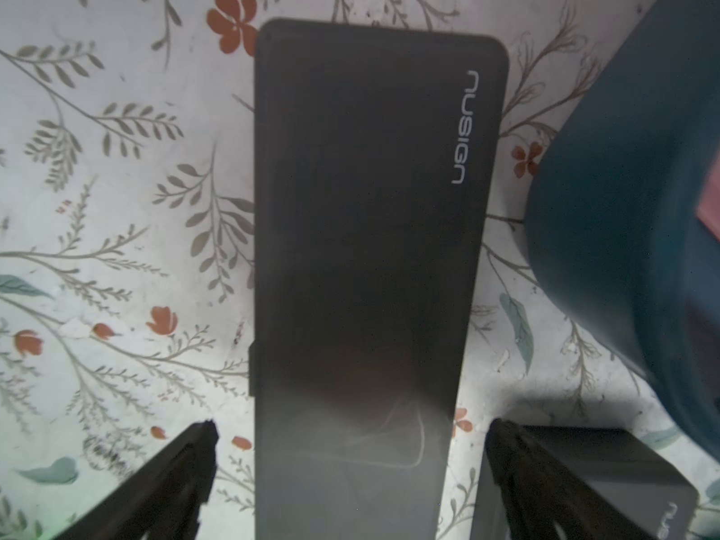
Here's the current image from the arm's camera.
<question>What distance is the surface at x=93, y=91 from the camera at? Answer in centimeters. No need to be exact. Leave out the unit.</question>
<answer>10</answer>
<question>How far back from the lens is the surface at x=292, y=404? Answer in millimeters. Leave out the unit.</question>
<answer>114</answer>
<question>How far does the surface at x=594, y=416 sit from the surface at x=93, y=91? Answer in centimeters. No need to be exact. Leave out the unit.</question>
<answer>22</answer>
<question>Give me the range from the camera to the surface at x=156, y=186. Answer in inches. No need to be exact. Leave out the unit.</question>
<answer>4</answer>
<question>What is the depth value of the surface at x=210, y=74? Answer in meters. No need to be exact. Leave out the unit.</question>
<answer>0.10</answer>
